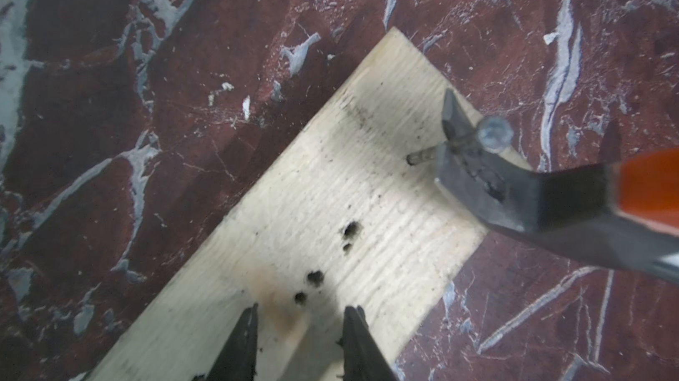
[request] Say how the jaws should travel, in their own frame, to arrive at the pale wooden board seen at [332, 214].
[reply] The gripper should go 12 mm to the right, 25 mm up and 21 mm forward.
